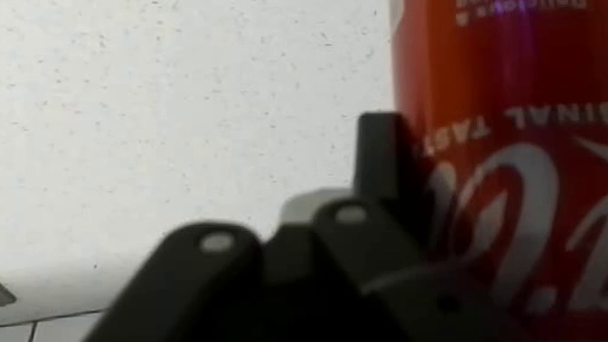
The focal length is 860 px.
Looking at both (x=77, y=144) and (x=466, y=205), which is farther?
(x=77, y=144)

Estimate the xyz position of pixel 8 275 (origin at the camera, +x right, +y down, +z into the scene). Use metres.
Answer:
(-0.241, 0.084, 0.751)

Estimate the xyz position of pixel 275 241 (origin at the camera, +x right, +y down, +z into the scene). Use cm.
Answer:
(-0.4, 1.0, 12.8)

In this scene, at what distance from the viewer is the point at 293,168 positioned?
0.609 metres

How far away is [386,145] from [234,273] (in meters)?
0.044

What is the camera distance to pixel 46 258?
28.59 inches

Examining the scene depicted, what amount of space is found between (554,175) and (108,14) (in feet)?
1.337

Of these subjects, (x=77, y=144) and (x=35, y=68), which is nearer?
(x=35, y=68)

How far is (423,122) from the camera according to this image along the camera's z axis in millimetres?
148

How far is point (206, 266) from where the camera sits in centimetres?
11.4

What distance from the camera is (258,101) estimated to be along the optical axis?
21.76 inches

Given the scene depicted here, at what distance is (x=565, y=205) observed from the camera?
12.9cm

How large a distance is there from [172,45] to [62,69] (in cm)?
7.5

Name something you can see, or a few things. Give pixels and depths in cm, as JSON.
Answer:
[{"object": "can", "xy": [528, 14], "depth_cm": 14.2}]

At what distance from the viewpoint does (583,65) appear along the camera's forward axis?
0.138m

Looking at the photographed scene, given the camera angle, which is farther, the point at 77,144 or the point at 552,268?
the point at 77,144

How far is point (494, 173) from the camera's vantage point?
13.5cm
